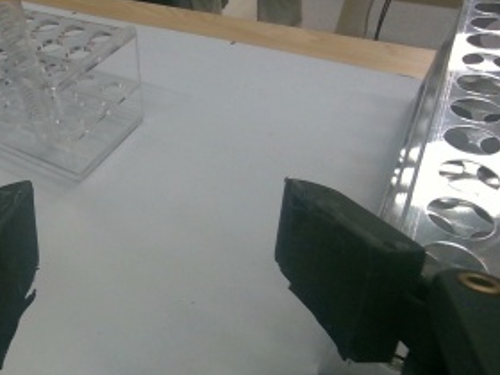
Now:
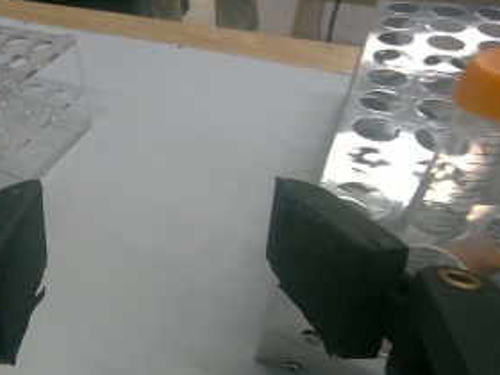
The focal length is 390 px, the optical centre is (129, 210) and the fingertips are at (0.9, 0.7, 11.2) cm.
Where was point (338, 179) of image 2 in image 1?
[430, 193]
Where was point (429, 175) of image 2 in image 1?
out of view
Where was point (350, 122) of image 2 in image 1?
[442, 131]
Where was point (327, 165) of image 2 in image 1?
[418, 177]
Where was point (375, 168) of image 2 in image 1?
[474, 184]
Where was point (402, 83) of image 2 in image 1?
[498, 90]
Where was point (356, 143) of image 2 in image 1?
[450, 155]
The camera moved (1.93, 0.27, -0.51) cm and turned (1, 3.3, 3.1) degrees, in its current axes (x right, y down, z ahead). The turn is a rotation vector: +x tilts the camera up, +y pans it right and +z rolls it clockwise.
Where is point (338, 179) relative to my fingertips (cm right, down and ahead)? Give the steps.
In image 1: (430, 193)
Lens distortion: small
Without the rotation = (430, 193) rotated by (-1, -3.3, -3.1) degrees = (394, 185)
Shift in x = 394 − 338 = 56 px
Pixels from centre = 394 − 129 = 265 px
Depth = (focal length × move right − pixels from centre × move ahead) / shift = (390 × 1.93 − 265 × (-0.51)) / 56 = (752.7 − (-135.15)) / 56 = 887.85 / 56 = 15.9 cm
Right of the camera = (x − centre x) × depth / focal length = (338 − 129) × 15.9 / 390 = 8.5 cm
Down from the camera = (y − centre y) × depth / focal length = (179 − 210) × 15.9 / 390 = -1.3 cm
From the fingertips = (right, down, depth) − fingertips = (8.5, -1.3, 15.9) − (0.9, 0.7, 11.2) = (7.6, -2.0, 4.7) cm
If I closed now, would that point be between the fingertips? no
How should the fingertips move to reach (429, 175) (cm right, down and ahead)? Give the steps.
In image 1: out of view, so can't triangulate
Depth by eye ≈ 12.2 cm
Right of the camera = (x − centre x) × depth / focal length = (429 − 129) × 12.2 / 390 = 9.4 cm
Down from the camera = (y − centre y) × depth / focal length = (175 − 210) × 12.2 / 390 = -1.1 cm
From the fingertips = (right, down, depth) − fingertips = (9.4, -1.1, 12.2) − (0.9, 0.7, 11.2) = (8.5, -1.8, 1.0) cm
If I closed now, would that point be between the fingertips? no
